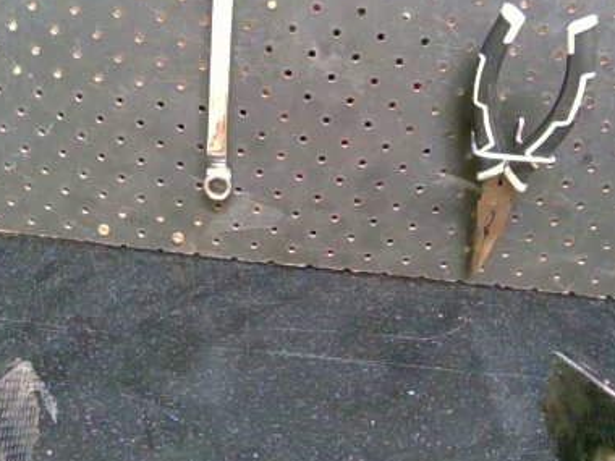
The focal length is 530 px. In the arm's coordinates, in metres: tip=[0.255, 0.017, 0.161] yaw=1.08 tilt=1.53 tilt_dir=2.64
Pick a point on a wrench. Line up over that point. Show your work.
Wrench: pixel (220, 49)
Going straight down, the gripper lands: below the image
Offset right in the image ~ -0.050 m
Offset up in the image ~ 0.243 m
Image right, in the arm's axes = (cos(yaw), sin(yaw)) = (cos(1.08), sin(1.08)) = (0.471, 0.882)
Image up, in the arm's axes = (-sin(yaw), cos(yaw)) = (-0.882, 0.471)
Move = offset right * image right + offset up * image up = -0.050 * (0.471, 0.882) + 0.243 * (-0.882, 0.471) = (-0.238, 0.070) m
Target = tip + move = (0.255, 0.017) + (-0.238, 0.070) = (0.017, 0.087) m
Length of the move = sqrt((-0.238)**2 + 0.070**2) = 0.248 m
Lined up before moving (within 0.02 m)? 0.248 >= 0.02, so no
